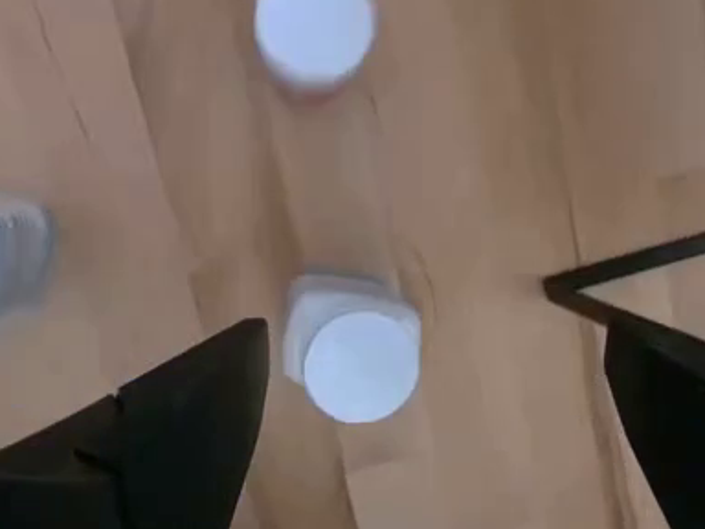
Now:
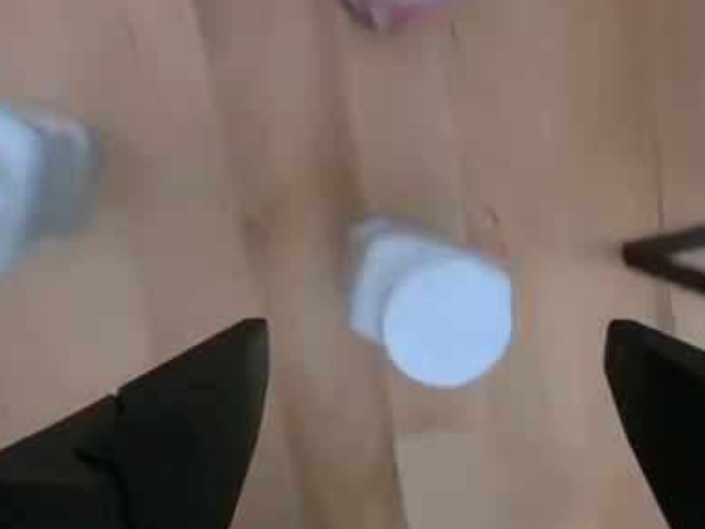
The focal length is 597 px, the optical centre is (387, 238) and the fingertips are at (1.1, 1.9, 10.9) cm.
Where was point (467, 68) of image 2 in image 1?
[387, 131]
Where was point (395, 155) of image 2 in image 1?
[327, 212]
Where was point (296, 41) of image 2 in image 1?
[231, 118]
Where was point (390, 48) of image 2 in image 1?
[316, 118]
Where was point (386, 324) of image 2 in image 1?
[308, 370]
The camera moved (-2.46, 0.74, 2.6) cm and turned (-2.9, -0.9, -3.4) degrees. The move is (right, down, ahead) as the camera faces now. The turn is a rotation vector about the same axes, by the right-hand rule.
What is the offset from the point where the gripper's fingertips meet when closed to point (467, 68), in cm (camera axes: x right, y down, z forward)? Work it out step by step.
In image 1: (387, 131)
Lens distortion: small
With the camera's turn undone = (387, 131) rotated by (2.9, 0.9, 3.4) degrees = (404, 100)
Disparity in x = 404 − 467 = -63 px
Pixels from centre = 404 − 387 = 17 px
Depth = (focal length × move right − pixels from centre × move ahead) ÷ disparity = (597 × (-2.46) − 17 × 2.6) ÷ (-63) = (-1468.62 − 44.2) ÷ (-63) = -1512.82 ÷ (-63) = 24.0 cm
Right of the camera = (x − centre x) × depth ÷ focal length = (467 − 387) × 24.0 ÷ 597 = 3.2 cm
Down from the camera = (y − centre y) × depth ÷ focal length = (68 − 238) × 24.0 ÷ 597 = -6.8 cm
From the fingertips = (right, down, depth) − fingertips = (3.2, -6.8, 24.0) − (1.1, 1.9, 10.9) = (2.1, -8.7, 13.1) cm
Between the fingers? no
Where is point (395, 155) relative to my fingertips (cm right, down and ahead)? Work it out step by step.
In image 1: (327, 212)
Lens distortion: small
With the camera's turn undone = (327, 212) rotated by (2.9, 0.9, 3.4) degrees = (339, 178)
Disparity in x = 339 − 395 = -56 px
Pixels from centre = 339 − 387 = -48 px
Depth = (focal length × move right − pixels from centre × move ahead) ÷ disparity = (597 × (-2.46) − (-48) × 2.6) ÷ (-56) = (-1468.62 − (-124.8)) ÷ (-56) = -1343.82 ÷ (-56) = 24.0 cm
Right of the camera = (x − centre x) × depth ÷ focal length = (395 − 387) × 24.0 ÷ 597 = 0.3 cm
Down from the camera = (y − centre y) × depth ÷ focal length = (155 − 238) × 24.0 ÷ 597 = -3.3 cm
From the fingertips = (right, down, depth) − fingertips = (0.3, -3.3, 24.0) − (1.1, 1.9, 10.9) = (-0.8, -5.2, 13.1) cm
Between the fingers? no
